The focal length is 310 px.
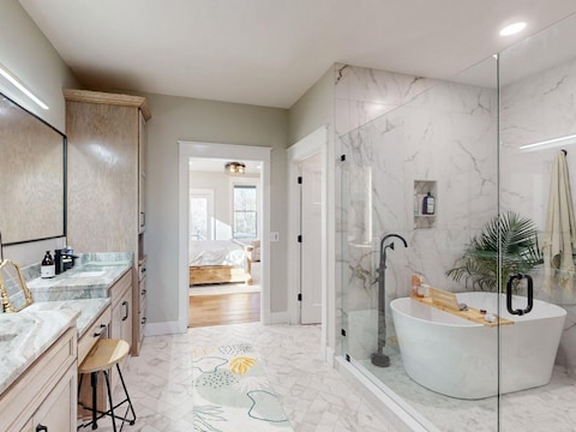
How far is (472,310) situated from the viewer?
257 cm

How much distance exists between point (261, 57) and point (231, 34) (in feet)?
1.31

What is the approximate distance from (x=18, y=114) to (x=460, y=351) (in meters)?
3.41

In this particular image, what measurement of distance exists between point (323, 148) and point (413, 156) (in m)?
0.80

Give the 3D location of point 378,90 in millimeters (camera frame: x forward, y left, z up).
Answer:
(2964, -832, 1179)

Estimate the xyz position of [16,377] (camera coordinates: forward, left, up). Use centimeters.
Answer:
(85, 83, -49)

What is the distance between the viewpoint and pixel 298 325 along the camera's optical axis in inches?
147

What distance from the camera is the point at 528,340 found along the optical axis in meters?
2.16

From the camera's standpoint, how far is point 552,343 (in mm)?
2176

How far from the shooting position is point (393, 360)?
2.59m

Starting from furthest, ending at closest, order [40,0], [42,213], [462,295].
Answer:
[462,295] > [42,213] > [40,0]

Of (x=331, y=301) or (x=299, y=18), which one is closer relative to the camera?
(x=299, y=18)

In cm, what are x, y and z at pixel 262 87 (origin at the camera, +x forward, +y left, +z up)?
(320, 29, 136)

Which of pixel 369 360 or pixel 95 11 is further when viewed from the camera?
pixel 369 360

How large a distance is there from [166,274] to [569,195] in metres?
3.47

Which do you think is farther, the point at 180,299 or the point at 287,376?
the point at 180,299

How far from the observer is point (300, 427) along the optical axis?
198 centimetres

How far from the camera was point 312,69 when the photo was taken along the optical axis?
2865mm

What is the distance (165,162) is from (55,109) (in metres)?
1.12

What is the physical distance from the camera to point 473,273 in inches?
105

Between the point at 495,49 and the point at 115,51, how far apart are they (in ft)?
10.3

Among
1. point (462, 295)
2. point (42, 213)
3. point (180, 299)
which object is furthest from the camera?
point (180, 299)

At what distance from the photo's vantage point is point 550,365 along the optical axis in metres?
2.15
